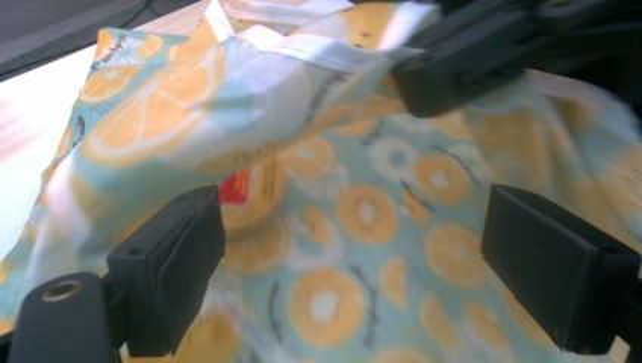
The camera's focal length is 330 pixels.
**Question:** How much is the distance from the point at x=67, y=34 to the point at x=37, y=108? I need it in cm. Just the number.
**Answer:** 134.8

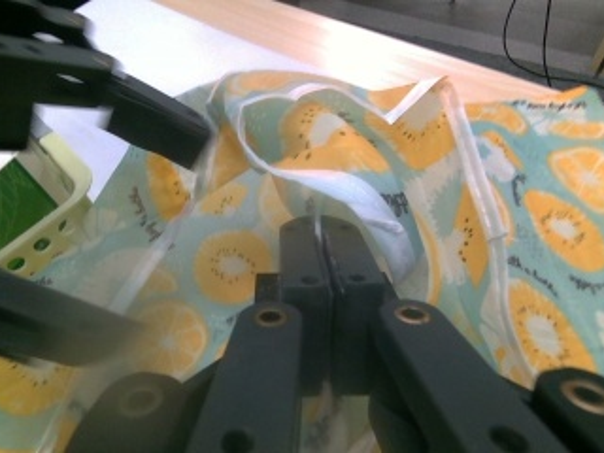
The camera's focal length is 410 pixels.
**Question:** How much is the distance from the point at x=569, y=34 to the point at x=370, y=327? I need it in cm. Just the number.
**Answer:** 170.9

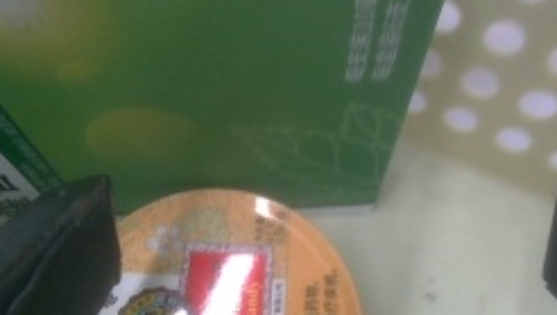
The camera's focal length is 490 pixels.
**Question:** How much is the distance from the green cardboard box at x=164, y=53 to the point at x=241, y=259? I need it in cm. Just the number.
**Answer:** 5.2

